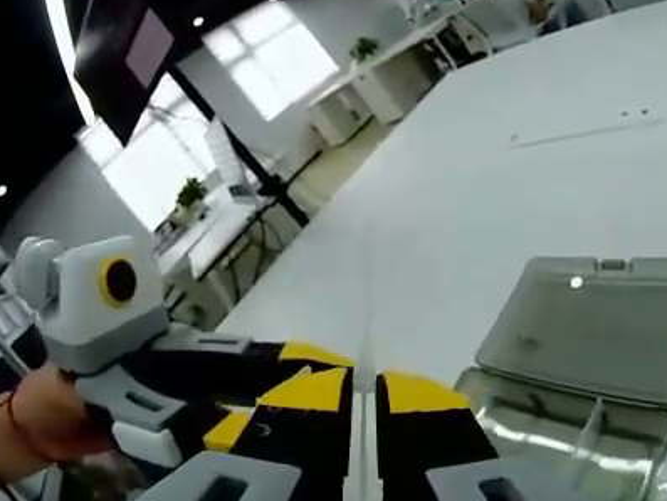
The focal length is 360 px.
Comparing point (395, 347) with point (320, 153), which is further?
point (320, 153)

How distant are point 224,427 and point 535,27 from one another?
2.322 metres

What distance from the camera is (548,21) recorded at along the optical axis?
1.504 m

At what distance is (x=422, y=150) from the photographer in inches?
29.32

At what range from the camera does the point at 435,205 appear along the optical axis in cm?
53.4

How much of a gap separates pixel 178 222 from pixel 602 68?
3.221 metres

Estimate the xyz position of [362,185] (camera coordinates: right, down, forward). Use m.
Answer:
(0.067, -0.152, 0.826)

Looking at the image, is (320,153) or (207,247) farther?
(320,153)

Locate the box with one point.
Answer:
(649, 476)

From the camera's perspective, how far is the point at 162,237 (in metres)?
3.487

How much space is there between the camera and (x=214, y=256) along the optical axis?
2.694 feet

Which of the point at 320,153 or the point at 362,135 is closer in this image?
the point at 362,135

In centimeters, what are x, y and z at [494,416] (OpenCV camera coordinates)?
(12.2, 13.4, 23.8)

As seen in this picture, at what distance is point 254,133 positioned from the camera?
15.777ft

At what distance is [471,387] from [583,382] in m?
0.083

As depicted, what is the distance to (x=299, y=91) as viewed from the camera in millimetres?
5006

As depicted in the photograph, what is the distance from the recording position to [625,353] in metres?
0.171

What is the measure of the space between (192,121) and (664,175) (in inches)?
196.60
